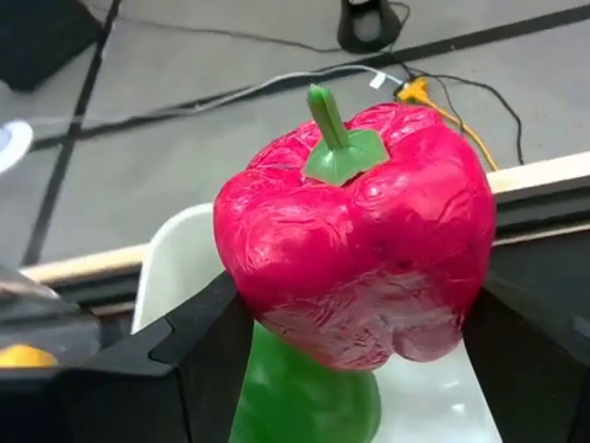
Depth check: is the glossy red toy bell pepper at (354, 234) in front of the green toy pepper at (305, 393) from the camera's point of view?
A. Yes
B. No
A
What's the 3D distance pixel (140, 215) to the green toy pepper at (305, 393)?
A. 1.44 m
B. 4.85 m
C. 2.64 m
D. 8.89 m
A
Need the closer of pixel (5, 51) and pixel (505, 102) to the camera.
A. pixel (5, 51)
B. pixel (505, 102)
B
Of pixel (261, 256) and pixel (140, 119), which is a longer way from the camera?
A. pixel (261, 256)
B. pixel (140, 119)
B
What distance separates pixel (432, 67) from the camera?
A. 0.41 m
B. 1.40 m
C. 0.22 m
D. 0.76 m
B
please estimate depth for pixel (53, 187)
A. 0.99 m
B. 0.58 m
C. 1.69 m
C
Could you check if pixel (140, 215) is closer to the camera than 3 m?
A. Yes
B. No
A
